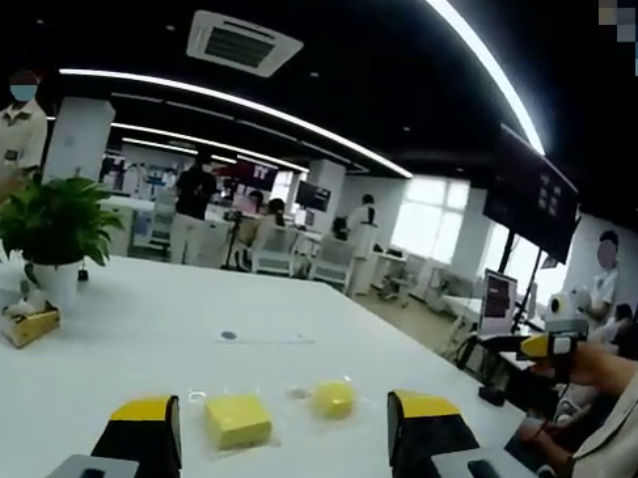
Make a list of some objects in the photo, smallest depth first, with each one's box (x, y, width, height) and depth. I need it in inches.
- yellow small box: [206, 394, 65, 55], 14.0 in
- yellow round object: [313, 381, 42, 38], 18.4 in
- black computer monitor: [482, 270, 34, 48], 33.7 in
- ceiling air conditioner: [187, 10, 117, 67], 73.0 in
- white office chair: [102, 204, 33, 53], 111.4 in
- white office chair: [148, 190, 29, 60], 116.6 in
- white office chair: [250, 224, 50, 52], 119.8 in
- white office chair: [187, 221, 42, 47], 127.8 in
- white office chair: [308, 236, 47, 57], 138.0 in
- black computer monitor: [233, 160, 45, 33], 138.7 in
- black computer monitor: [296, 181, 35, 31], 157.2 in
- white office chair: [380, 255, 46, 53], 187.2 in

